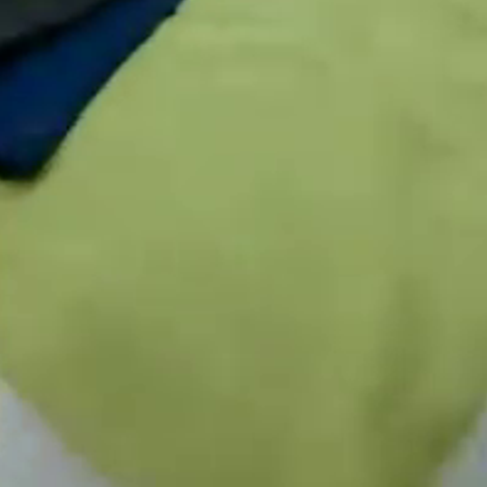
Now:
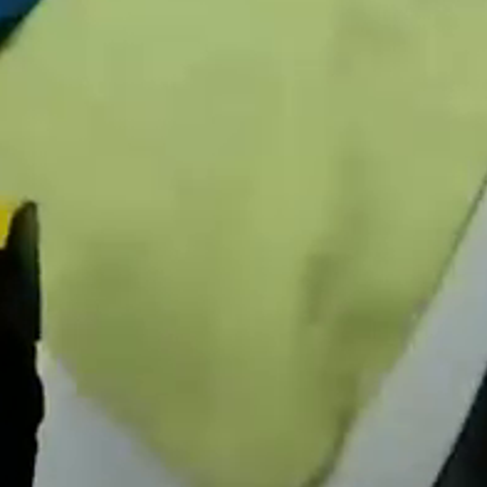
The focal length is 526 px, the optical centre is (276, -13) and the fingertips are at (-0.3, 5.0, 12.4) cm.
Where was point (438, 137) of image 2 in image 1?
[482, 254]
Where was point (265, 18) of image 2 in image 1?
[312, 139]
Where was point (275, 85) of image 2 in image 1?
[325, 212]
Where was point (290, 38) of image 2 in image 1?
[338, 160]
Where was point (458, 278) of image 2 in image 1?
out of view
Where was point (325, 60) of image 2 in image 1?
[373, 183]
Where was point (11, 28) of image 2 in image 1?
[47, 151]
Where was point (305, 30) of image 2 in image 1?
[352, 151]
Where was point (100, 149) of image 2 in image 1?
[151, 287]
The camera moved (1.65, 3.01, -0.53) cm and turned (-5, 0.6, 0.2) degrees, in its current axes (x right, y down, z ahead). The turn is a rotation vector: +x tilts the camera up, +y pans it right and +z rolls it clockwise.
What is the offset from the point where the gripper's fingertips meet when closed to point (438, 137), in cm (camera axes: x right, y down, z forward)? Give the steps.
Same point in image 1: (482, 254)
Lens distortion: too large to triangulate
Depth by eye ~ 18.1 cm
Right of the camera ~ 5.9 cm
Down from the camera ~ 5.5 cm
From the fingertips = (right, down, depth) - fingertips = (5.9, 5.5, 18.1) - (-0.3, 5.0, 12.4) = (6.2, 0.5, 5.7) cm
If I closed now, would that point be between the fingertips? no
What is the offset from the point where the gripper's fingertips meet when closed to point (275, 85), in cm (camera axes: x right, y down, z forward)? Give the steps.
Same point in image 1: (325, 212)
Lens distortion: too large to triangulate
Depth by eye ~ 18.9 cm
Right of the camera = (x - centre x) * depth / focal length = (275 - 276) * 18.9 / 526 = 0.0 cm
Down from the camera = (y - centre y) * depth / focal length = (85 - (-13)) * 18.9 / 526 = 3.5 cm
From the fingertips = (right, down, depth) - fingertips = (0.0, 3.5, 18.9) - (-0.3, 5.0, 12.4) = (0.3, -1.5, 6.5) cm
If I closed now, would that point be between the fingertips? no
